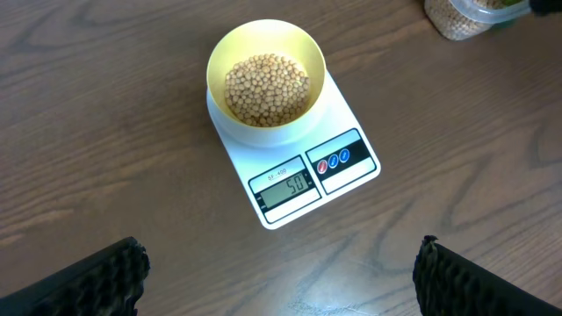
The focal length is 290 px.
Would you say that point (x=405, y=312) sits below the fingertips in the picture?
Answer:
Yep
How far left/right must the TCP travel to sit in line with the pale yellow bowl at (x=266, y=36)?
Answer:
18mm to the left
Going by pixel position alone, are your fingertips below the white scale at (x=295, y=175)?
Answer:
Yep
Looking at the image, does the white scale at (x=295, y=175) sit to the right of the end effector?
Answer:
Yep
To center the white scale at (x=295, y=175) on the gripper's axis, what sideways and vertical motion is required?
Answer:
14mm to the right and 87mm down
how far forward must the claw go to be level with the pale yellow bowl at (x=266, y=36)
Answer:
Roughly 265mm
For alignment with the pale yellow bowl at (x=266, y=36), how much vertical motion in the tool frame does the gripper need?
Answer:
55mm up
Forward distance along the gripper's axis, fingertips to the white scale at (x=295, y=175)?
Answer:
Roughly 212mm
